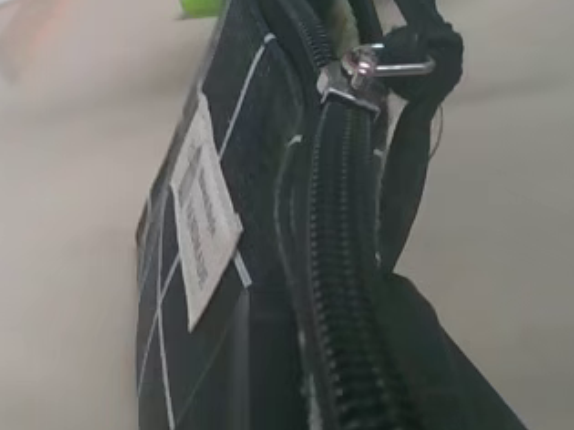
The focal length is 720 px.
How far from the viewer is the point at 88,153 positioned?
0.357 metres

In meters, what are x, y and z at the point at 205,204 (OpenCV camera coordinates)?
(-0.017, -0.002, 0.148)

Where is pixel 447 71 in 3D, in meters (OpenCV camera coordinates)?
(0.024, -0.022, 0.110)

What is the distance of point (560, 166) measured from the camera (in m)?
0.229

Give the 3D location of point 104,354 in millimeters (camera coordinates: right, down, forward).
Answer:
(-60, 46, 231)

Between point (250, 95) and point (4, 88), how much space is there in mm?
396

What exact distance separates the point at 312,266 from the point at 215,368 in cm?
1.6

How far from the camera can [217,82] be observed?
15.6 cm

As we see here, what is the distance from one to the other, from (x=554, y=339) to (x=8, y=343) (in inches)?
7.24

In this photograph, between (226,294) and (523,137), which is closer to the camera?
(226,294)

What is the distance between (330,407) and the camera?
0.203ft

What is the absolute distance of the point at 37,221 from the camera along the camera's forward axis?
0.321 meters

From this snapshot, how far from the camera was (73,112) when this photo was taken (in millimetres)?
405

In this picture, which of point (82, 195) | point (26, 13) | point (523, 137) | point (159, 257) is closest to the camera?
point (159, 257)

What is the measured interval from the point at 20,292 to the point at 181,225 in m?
0.145

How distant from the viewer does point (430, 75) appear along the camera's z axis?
0.107 meters

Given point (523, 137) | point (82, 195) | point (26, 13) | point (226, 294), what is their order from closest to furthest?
point (226, 294) → point (523, 137) → point (82, 195) → point (26, 13)

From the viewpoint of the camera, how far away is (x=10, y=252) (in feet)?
1.006

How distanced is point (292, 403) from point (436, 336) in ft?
0.051

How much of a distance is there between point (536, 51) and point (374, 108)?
22.0 centimetres

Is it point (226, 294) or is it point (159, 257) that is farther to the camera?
point (159, 257)

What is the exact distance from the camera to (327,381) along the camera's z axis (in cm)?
6.3
